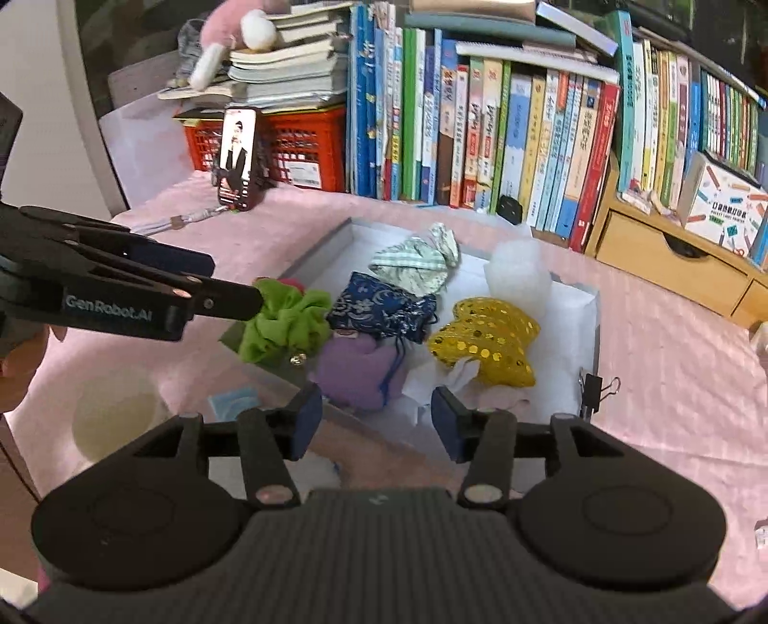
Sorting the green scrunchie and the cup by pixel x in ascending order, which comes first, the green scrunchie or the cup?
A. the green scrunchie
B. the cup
B
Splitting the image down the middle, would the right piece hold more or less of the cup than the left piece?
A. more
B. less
B
